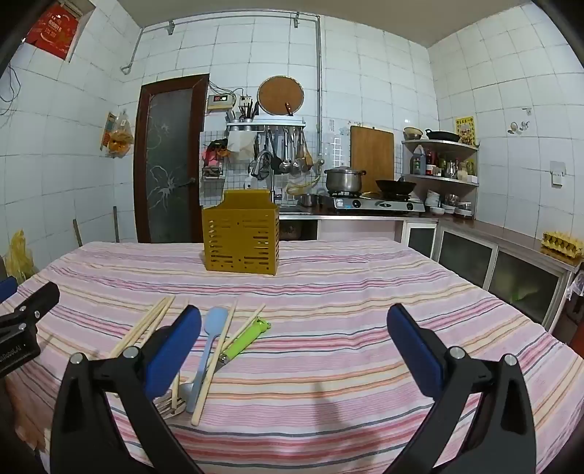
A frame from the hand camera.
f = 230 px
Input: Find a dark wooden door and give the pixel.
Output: (166, 160)
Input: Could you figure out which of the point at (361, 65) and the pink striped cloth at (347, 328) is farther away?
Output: The point at (361, 65).
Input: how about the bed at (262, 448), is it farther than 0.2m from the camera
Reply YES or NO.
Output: Not in frame.
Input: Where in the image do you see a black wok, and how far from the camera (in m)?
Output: (395, 187), 1.45m
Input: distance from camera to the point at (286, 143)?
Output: Approx. 1.59m.
